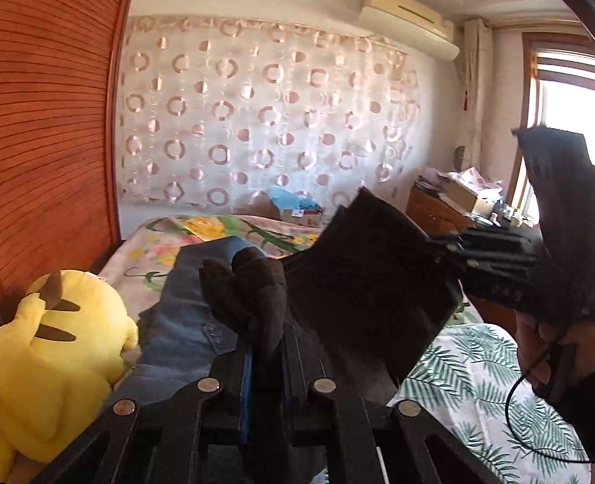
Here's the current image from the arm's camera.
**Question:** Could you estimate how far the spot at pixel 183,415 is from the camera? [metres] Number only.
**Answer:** 0.06

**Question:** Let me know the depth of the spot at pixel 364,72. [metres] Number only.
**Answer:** 1.74

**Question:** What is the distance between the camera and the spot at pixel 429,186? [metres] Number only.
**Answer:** 2.05

